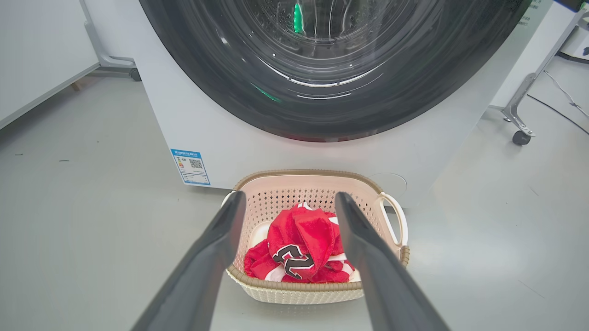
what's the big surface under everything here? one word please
floor
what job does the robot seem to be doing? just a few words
handling laundry by a washer
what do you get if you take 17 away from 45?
Taking 17 away from 45 leaves 28.
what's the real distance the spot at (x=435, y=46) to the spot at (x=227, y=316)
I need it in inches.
19.1
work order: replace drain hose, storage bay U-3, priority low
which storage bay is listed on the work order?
The storage bay listed is U-3.
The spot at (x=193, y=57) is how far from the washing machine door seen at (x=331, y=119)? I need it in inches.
8.7
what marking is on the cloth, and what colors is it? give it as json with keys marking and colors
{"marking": "bold letter-like print", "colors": ["black", "white"]}
